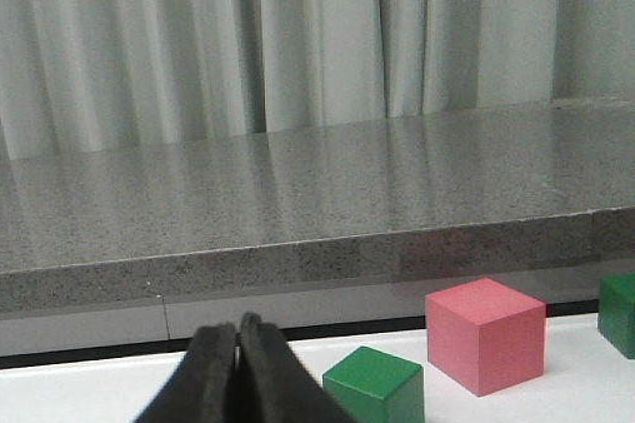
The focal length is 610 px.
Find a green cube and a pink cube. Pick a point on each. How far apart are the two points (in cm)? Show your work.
Green cube: pixel (375, 384), depth ≈ 40.4 cm
Pink cube: pixel (486, 328), depth ≈ 44.4 cm
Offset across the image ≈ 9.4 cm
Depth offset = 44.4 - 40.4 = 4.0 cm
Straight-line distance = sqrt(offset across the image^2 + depth offset^2) = sqrt(9.4^2 + 4.0^2) = 10.2 cm
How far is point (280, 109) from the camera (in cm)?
113.3
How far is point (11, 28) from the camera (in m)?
1.098
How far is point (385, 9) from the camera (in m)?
1.091
